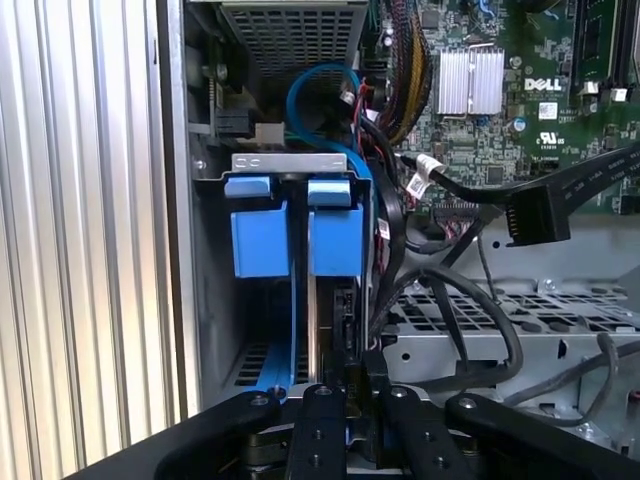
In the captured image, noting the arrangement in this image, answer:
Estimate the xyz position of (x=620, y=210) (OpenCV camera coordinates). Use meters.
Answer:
(0.222, -0.025, 0.290)

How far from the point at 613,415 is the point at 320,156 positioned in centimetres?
19.4

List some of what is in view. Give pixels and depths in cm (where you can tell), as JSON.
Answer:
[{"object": "metal drive cage", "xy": [520, 330], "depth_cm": 22.7}, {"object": "small black wire connector", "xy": [345, 315]}]

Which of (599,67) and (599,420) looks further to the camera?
(599,67)

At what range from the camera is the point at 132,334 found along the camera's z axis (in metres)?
0.322

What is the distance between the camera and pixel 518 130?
0.279 meters

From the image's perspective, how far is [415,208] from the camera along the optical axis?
11.39 inches

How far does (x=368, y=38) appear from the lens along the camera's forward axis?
260 mm

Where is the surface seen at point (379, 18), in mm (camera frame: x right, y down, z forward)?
(37, -144, 249)

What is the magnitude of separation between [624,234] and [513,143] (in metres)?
0.119

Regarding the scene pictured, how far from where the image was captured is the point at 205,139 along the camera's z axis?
15.9cm

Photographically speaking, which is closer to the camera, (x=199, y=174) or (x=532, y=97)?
(x=199, y=174)

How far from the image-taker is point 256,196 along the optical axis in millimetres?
149

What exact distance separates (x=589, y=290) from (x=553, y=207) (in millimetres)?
272

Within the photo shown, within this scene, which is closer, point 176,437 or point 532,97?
point 176,437

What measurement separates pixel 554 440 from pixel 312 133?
0.561 ft

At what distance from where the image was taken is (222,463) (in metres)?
0.102

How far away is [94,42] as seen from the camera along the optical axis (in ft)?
0.959
